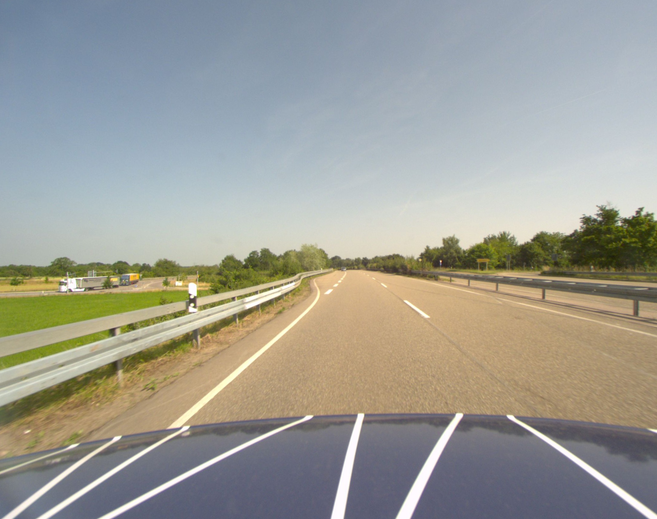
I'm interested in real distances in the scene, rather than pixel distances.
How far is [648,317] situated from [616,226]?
32.3m

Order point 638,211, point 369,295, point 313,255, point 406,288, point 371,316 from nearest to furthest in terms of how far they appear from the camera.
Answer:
point 371,316, point 369,295, point 406,288, point 638,211, point 313,255

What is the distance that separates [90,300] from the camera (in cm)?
7099

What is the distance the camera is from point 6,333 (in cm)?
3525

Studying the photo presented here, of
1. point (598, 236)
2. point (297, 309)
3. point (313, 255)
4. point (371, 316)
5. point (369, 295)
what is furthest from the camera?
point (313, 255)

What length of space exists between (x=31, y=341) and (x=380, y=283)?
3352cm

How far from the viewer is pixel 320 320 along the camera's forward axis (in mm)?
9032

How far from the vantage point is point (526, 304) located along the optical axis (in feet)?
32.8

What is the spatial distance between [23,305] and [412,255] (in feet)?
244

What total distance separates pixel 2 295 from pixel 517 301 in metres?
107

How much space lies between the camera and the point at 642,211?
2711 centimetres

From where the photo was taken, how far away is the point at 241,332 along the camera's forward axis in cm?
848

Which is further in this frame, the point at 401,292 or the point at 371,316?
the point at 401,292

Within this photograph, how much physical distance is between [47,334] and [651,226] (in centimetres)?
6290

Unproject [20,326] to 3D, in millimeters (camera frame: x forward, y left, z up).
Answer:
(39985, 36985, -8223)

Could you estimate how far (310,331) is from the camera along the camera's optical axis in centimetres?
760

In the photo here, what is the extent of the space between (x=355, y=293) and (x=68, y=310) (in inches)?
2280

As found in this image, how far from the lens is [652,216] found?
89.0 feet

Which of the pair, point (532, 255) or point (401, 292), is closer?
point (401, 292)

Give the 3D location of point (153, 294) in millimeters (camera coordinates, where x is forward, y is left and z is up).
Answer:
(82363, 45166, -9518)

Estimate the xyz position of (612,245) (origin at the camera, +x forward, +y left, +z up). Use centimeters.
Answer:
(2731, -2995, 146)

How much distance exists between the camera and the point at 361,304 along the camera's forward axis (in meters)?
12.2

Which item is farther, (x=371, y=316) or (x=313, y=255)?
(x=313, y=255)
